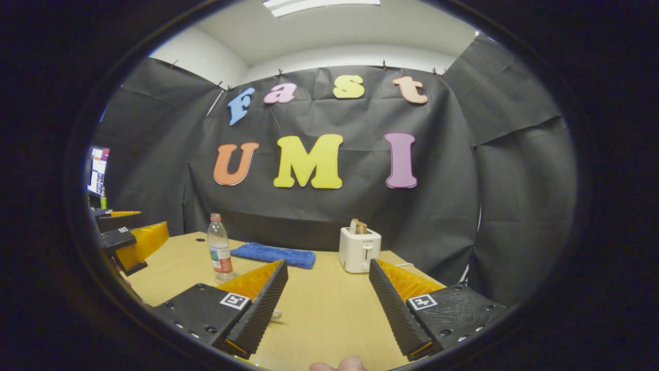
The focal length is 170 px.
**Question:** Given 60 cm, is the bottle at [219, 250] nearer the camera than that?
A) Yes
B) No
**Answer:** A) Yes

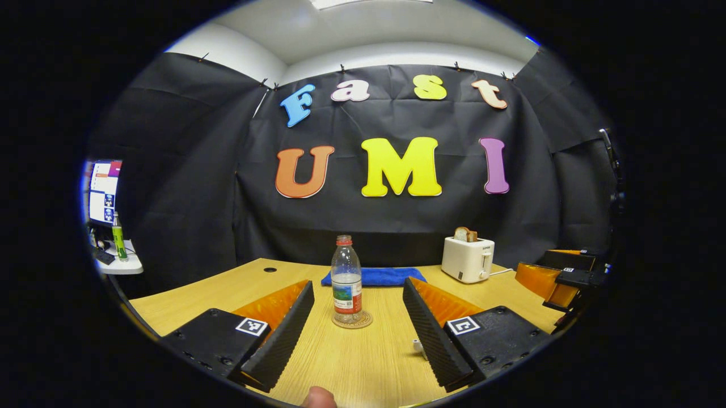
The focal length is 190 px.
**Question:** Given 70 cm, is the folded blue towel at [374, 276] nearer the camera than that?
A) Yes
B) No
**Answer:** A) Yes

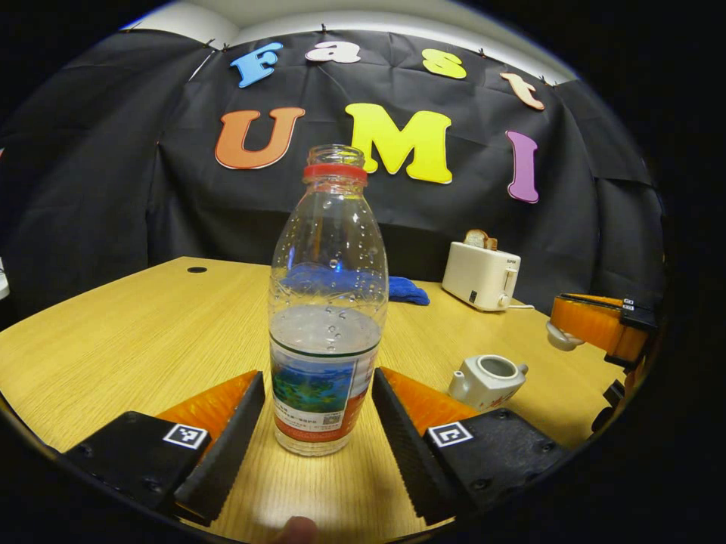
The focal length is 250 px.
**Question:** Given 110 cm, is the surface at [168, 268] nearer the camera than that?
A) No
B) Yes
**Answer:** B) Yes

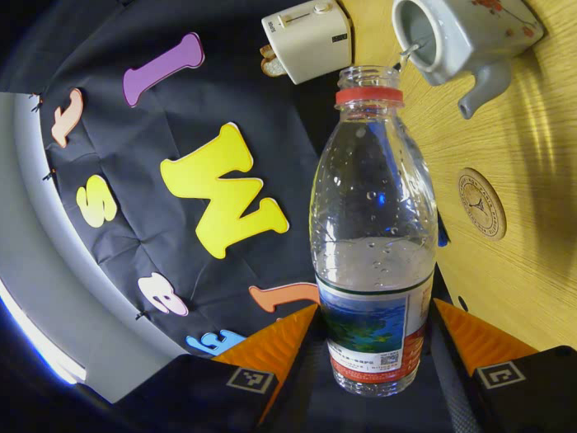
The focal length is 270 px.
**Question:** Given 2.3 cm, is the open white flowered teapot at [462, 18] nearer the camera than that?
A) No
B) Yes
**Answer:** A) No

